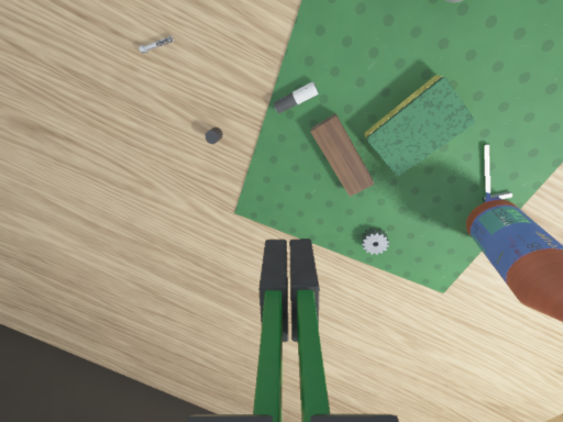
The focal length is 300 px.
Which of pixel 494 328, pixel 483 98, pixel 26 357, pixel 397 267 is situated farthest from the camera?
pixel 26 357

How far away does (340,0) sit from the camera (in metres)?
0.294

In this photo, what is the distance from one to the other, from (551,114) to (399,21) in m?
0.191

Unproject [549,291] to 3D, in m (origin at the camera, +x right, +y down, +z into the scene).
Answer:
(0.232, 0.070, 0.257)

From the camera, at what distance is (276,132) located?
1.202 feet

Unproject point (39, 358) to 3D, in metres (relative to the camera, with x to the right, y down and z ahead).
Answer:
(-0.528, 0.322, 0.647)

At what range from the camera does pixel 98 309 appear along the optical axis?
1.934ft

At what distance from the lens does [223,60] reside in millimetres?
338

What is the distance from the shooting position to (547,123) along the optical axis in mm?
319

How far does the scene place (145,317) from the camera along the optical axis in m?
0.579

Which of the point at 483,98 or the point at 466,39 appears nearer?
the point at 466,39

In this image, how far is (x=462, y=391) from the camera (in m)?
0.548

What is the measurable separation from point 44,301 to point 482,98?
31.96 inches

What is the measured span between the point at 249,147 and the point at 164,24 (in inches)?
6.39

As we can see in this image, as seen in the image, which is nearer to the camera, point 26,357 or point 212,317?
point 212,317

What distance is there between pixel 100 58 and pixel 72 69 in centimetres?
4.5

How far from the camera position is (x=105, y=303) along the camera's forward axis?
0.578m
